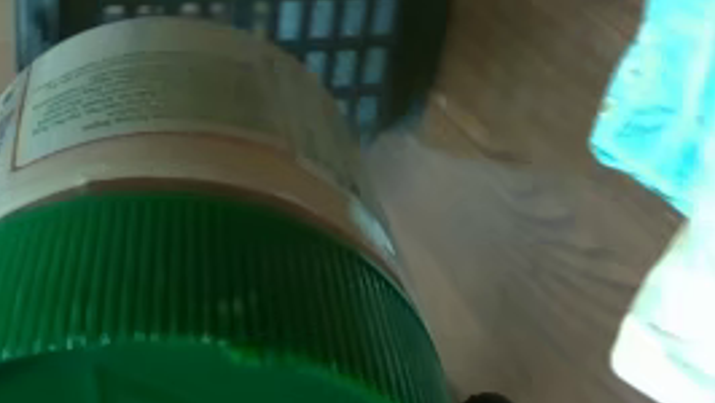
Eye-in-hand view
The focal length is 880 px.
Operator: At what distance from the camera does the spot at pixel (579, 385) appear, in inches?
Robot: About 20.5 inches.
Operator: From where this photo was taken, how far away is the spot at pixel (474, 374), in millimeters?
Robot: I'd estimate 615 millimeters.
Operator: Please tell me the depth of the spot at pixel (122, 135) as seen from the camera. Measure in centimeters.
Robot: It's roughly 8.9 centimeters from the lens.
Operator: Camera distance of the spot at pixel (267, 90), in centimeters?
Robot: The depth is 10.8 centimeters.
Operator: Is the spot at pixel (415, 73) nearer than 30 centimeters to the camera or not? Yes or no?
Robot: No
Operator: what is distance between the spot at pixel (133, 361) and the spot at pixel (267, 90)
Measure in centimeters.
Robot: 5.0 centimeters
